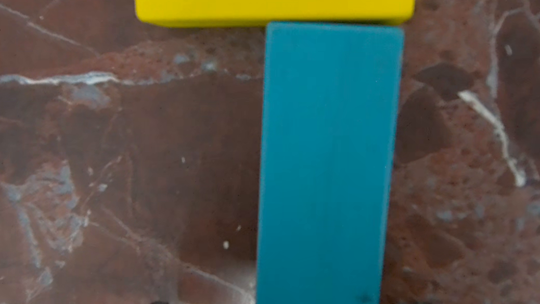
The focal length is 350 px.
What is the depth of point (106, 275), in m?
0.106
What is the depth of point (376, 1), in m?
0.071
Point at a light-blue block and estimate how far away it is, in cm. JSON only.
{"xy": [332, 65], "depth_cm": 7.5}
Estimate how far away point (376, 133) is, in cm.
7.6
